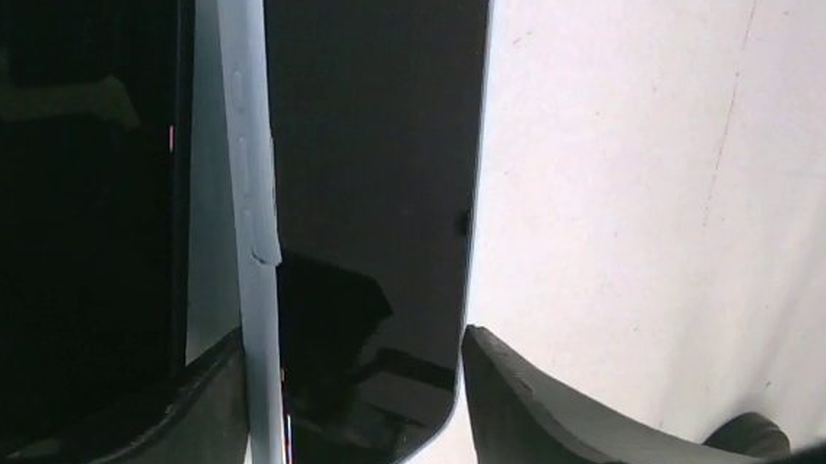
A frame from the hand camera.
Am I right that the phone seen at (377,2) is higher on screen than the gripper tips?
yes
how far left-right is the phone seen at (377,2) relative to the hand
0.4 cm to the right
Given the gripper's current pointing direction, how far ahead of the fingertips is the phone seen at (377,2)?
~3.5 cm
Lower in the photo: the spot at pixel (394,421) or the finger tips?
the spot at pixel (394,421)
